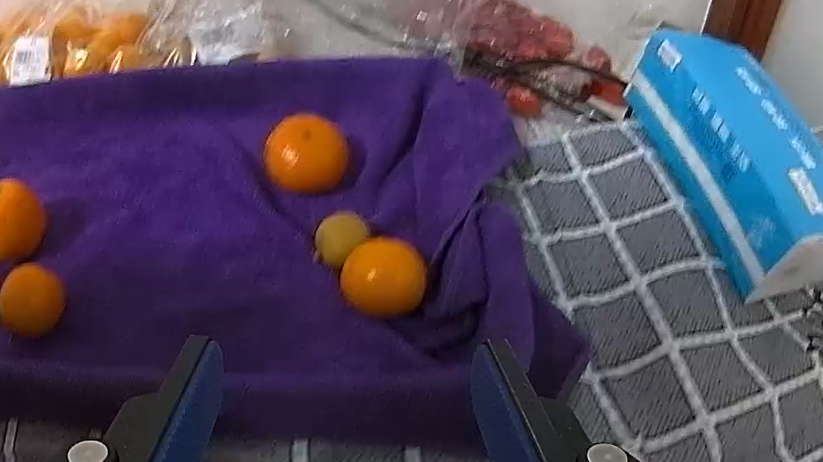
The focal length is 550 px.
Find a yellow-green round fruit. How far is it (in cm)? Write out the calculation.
Position in the image: (344, 232)
Opposite edges: (318, 257), (358, 215)
Size in the image = √((358 - 318)² + (257 - 215)²) = 58 px
Real size ≈ 2.6 cm
Distance from the camera = focal length × real size / size in the image = 550 × 2.6 / 58 = 24.7 cm
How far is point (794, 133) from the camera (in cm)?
22.1
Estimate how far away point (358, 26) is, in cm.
33.4
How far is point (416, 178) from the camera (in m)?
0.283
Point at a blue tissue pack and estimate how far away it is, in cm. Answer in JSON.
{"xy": [764, 188], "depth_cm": 20.3}
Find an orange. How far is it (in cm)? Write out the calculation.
Position in the image: (383, 277)
Opposite edges: (340, 277), (426, 277)
Size in the image = 426 - 340 = 86 px
Real size ≈ 3.5 cm
Distance from the camera = focal length × real size / size in the image = 550 × 3.5 / 86 = 22.4 cm
